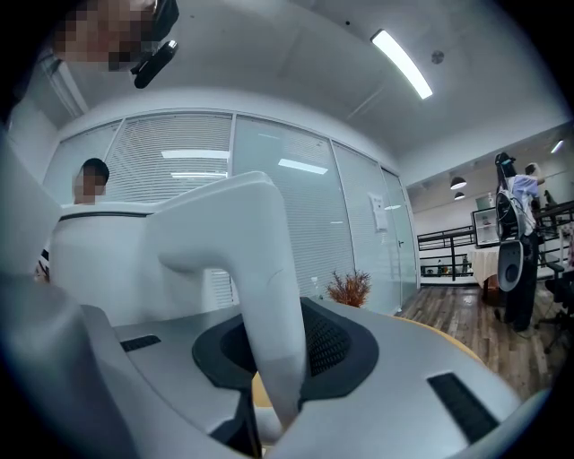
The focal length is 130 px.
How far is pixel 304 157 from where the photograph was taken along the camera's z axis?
115.9 centimetres

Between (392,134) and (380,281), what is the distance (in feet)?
10.447

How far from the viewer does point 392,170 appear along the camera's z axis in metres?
2.016

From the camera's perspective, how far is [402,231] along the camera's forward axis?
1.782 meters

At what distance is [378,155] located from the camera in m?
1.885

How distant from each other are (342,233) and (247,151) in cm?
106.0

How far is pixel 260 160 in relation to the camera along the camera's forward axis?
0.969m

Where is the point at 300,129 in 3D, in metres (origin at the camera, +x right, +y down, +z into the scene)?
(0.123, -1.034, 1.206)

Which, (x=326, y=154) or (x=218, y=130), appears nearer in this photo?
(x=218, y=130)

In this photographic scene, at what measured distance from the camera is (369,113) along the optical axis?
1.861m

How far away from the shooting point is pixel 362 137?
70.13 inches

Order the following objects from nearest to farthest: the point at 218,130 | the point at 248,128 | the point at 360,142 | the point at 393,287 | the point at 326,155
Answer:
1. the point at 218,130
2. the point at 248,128
3. the point at 326,155
4. the point at 393,287
5. the point at 360,142

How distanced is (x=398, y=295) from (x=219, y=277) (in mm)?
2229

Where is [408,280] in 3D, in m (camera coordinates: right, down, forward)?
(1.964, 0.823, 1.700)

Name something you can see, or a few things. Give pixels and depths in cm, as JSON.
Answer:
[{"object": "handle", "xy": [265, 268], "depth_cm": 6.3}]

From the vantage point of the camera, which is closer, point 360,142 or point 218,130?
point 218,130

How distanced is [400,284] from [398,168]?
225.6cm

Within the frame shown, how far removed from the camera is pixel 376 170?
1.736 metres
